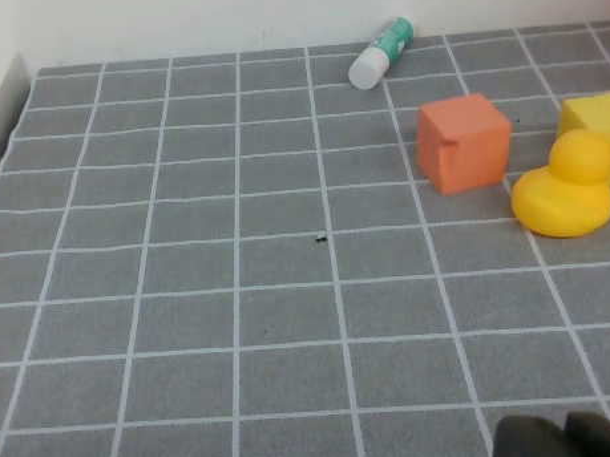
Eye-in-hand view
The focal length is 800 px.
Hey, how wide's the orange cube near (463,133)? Measure in centimetres.
Answer:
Looks like 5.4 centimeters.
Please determine how far apart the orange cube near (463,133) and the yellow duck near (560,199) are. Measure in centimetres.
Answer:
They're about 6.3 centimeters apart.
